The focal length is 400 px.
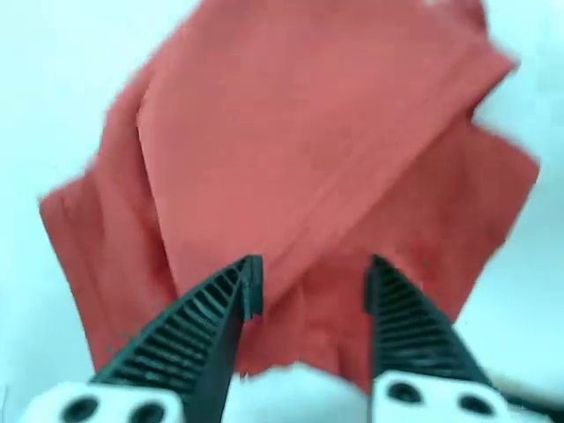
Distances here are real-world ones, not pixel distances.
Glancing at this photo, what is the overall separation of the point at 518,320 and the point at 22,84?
280 mm

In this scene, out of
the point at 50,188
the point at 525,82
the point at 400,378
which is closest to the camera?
the point at 400,378

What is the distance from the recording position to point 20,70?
206mm

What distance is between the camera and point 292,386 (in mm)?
223

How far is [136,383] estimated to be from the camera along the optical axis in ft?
0.261

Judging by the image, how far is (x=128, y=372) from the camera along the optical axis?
0.080m

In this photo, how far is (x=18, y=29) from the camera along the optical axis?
20.2 centimetres

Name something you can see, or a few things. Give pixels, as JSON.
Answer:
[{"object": "crumpled red shirt", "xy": [300, 132]}]

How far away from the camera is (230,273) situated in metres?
0.120

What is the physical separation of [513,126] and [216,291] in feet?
0.514

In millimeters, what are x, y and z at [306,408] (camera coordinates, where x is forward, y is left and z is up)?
(225, -14, -110)

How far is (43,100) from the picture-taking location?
208mm

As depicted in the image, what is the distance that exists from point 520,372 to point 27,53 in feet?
0.985

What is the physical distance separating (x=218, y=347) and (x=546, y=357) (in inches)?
7.44

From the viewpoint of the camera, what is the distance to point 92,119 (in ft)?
0.677

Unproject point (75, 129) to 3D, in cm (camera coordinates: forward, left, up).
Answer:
(20.9, 10.8, 4.4)

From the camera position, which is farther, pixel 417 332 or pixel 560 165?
pixel 560 165

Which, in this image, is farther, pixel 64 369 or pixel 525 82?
pixel 64 369
